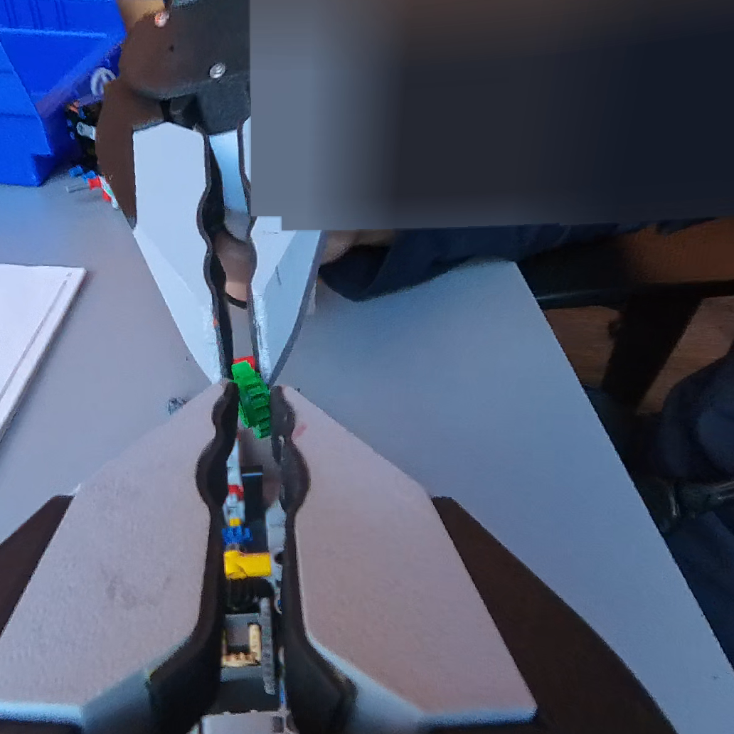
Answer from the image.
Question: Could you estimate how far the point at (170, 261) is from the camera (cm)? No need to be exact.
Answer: It's 17 centimetres away.

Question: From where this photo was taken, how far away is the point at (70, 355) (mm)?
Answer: Maybe 277 millimetres.

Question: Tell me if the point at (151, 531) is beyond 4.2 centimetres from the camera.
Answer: yes

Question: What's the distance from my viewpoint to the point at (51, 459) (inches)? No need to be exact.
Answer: 9 inches, roughly.

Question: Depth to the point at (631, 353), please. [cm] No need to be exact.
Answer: Around 57 centimetres.

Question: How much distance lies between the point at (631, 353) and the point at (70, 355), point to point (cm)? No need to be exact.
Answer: Estimated: 48 centimetres.

